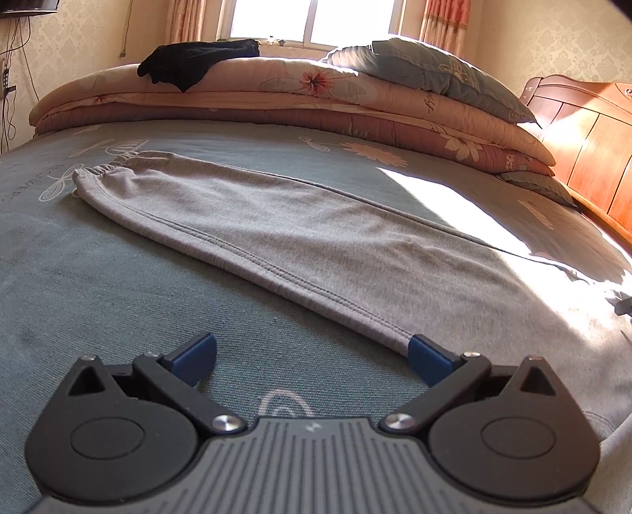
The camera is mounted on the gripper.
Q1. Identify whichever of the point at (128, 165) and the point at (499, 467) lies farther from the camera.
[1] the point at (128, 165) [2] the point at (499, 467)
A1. 1

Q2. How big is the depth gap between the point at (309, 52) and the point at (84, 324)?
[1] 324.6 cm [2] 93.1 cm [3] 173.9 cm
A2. 3

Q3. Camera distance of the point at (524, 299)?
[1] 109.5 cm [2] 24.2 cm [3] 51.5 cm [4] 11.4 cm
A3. 2

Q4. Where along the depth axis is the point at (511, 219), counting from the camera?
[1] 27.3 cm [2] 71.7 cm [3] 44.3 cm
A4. 3

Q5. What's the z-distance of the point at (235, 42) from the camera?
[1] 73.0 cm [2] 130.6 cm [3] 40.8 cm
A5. 1

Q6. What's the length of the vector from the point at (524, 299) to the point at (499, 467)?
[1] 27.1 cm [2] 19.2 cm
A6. 1

